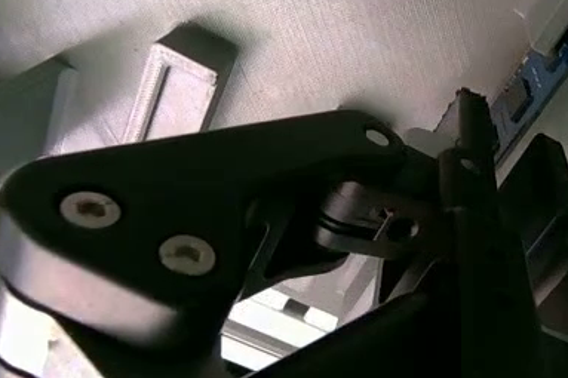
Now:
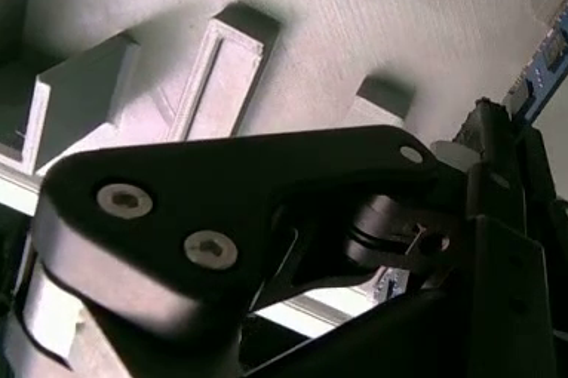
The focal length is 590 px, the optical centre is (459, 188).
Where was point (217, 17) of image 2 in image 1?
[162, 41]
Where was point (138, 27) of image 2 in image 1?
[74, 50]
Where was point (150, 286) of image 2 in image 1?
moved
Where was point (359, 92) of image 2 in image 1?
hidden
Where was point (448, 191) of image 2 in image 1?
moved
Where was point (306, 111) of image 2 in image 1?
hidden
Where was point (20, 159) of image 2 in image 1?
out of view
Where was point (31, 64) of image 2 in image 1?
out of view
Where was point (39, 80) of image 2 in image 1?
out of view
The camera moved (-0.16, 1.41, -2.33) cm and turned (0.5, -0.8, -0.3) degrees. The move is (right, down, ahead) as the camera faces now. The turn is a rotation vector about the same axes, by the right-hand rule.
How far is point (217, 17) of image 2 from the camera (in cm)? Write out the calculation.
Match in image 1: (162, 41)
Lens distortion: small
Without the rotation = (162, 41) rotated by (-0.5, 0.8, 0.3) degrees = (174, 46)
Parallax in x = 174 - 217 = -43 px
Pixels from centre = 174 - 459 = -285 px
Depth = (focal length * move right - pixels from centre * move ahead) / parallax = (590 * (-0.16) - (-285) * (-2.33)) / (-43) = (-94.4 - 664.05) / (-43) = -758.45 / (-43) = 17.6 cm
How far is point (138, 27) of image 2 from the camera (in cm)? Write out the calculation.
Match in image 1: (74, 50)
Lens distortion: small
Without the rotation = (74, 50) rotated by (-0.5, 0.8, 0.3) degrees = (87, 55)
Parallax in x = 87 - 138 = -51 px
Pixels from centre = 87 - 459 = -372 px
Depth = (focal length * move right - pixels from centre * move ahead) / parallax = (590 * (-0.16) - (-372) * (-2.33)) / (-51) = (-94.4 - 866.76) / (-51) = -961.16 / (-51) = 18.8 cm
